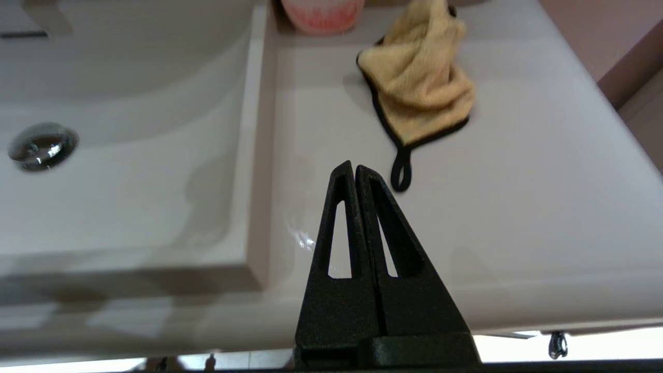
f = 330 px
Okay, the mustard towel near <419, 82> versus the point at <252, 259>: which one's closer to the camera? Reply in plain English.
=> Closer: the point at <252, 259>
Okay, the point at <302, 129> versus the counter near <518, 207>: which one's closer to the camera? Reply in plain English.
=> Closer: the counter near <518, 207>
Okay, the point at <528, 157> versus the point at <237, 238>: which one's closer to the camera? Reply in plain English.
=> Closer: the point at <237, 238>
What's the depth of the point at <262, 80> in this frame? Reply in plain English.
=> Around 32.4 cm.
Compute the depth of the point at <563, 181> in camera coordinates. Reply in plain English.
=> Estimated at 31.4 cm.
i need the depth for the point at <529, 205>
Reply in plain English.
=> It's 30.2 cm away.
